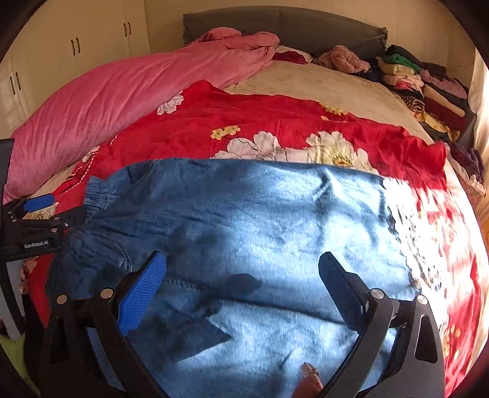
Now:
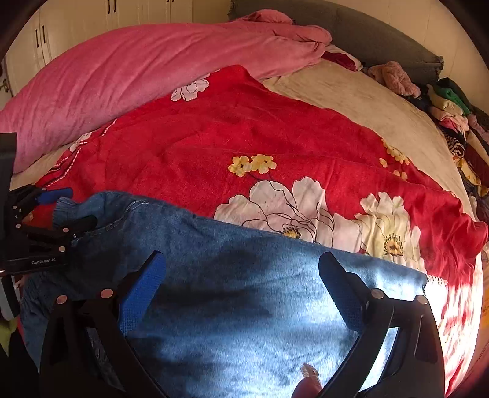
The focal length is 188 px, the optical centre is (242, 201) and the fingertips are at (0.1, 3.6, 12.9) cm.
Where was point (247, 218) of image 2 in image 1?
[228, 158]
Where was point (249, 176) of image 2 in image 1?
[225, 138]
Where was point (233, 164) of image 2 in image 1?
[213, 134]
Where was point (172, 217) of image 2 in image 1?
[182, 160]
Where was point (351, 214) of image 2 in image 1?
[299, 147]
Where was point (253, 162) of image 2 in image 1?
[225, 130]
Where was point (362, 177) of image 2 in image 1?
[302, 125]
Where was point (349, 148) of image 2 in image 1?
[294, 114]
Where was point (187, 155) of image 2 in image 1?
[183, 135]
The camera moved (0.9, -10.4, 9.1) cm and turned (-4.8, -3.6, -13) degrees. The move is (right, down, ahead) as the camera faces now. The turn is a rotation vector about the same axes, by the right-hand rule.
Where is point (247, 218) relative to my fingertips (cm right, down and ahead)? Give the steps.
Same point in image 1: (228, 158)
Lens distortion: small
With the camera's turn undone = (228, 158) rotated by (4.8, 3.6, 13) degrees = (252, 140)
Parallax in y = 140 - 218 = -78 px
Pixels from centre = 140 - 201 = -61 px
Depth = (focal length · move down - pixels from centre · move ahead) / parallax = (188 · (-10.4) - (-61) · 9.1) / (-78) = (-1955.2 - (-555.1)) / (-78) = -1400.1 / (-78) = 17.9 cm
Right of the camera = (x - centre x) · depth / focal length = (247 - 242) · 17.9 / 188 = 0.5 cm
Down from the camera = (y - centre y) · depth / focal length = (218 - 201) · 17.9 / 188 = 1.6 cm
From the fingertips = (right, down, depth) - fingertips = (0.5, 1.6, 17.9) - (0.1, 3.6, 12.9) = (0.4, -2.0, 5.0) cm
Between the fingers? no
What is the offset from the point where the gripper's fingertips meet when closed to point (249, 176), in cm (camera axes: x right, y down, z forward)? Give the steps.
Same point in image 1: (225, 138)
Lens distortion: too large to triangulate
Depth ≈ 19.6 cm
Right of the camera = (x - centre x) · depth / focal length = (249 - 242) · 19.6 / 188 = 0.7 cm
Down from the camera = (y - centre y) · depth / focal length = (176 - 201) · 19.6 / 188 = -2.6 cm
From the fingertips = (right, down, depth) - fingertips = (0.7, -2.6, 19.6) - (0.1, 3.6, 12.9) = (0.6, -6.2, 6.7) cm
Between the fingers? no
